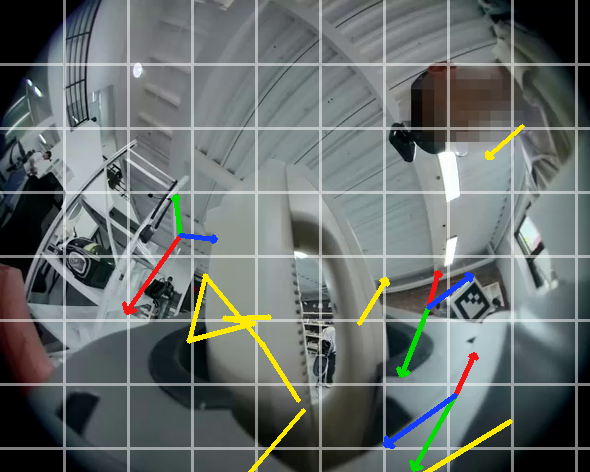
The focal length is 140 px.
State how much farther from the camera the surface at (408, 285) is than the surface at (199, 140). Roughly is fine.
1.9 m

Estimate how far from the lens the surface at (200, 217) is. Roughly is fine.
2.9 m

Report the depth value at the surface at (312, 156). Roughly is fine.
1.5 m

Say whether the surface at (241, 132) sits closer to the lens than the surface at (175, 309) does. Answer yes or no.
yes

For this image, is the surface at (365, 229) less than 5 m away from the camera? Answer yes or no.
yes

